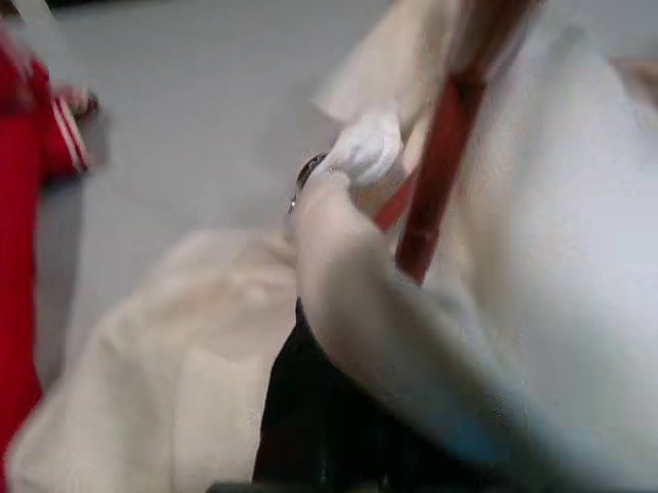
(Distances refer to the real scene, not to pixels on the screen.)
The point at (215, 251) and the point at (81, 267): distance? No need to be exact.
Looks like 7 cm.
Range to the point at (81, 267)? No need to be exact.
Estimated at 22 cm.
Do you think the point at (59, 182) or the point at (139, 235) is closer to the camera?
The point at (139, 235), it seems.
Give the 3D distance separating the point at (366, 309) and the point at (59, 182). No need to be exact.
About 29 cm apart.
